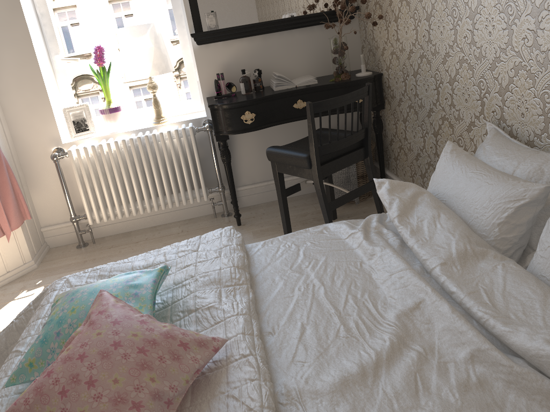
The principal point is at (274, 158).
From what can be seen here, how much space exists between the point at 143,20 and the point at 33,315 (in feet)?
7.33

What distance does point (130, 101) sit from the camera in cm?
334

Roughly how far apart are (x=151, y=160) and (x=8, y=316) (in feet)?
3.81

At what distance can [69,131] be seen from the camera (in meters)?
3.10

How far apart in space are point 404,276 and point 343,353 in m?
0.30

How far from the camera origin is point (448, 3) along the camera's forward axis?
2056 millimetres

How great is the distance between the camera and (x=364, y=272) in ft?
4.75

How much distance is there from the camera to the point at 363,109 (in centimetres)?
247

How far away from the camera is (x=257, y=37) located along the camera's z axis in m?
3.12

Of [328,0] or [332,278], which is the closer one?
[332,278]

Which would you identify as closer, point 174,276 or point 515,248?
point 515,248

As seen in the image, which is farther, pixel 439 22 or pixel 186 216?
pixel 186 216

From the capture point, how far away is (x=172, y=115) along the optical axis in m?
3.43

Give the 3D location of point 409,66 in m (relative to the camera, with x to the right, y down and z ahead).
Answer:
(0.73, -0.50, 2.57)

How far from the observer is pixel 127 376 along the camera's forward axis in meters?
0.94

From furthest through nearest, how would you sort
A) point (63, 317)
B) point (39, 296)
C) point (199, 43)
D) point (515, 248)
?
point (199, 43), point (39, 296), point (515, 248), point (63, 317)

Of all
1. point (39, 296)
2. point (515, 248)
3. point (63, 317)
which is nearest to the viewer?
point (63, 317)

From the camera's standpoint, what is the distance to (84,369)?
0.96m

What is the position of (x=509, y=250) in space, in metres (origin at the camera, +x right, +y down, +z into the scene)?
(0.69, 0.27, 1.38)

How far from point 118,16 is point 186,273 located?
2279mm

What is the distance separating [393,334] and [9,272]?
2.56m

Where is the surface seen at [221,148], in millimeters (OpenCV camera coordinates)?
(-335, -59, 2943)

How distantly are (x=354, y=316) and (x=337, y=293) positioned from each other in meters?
0.12
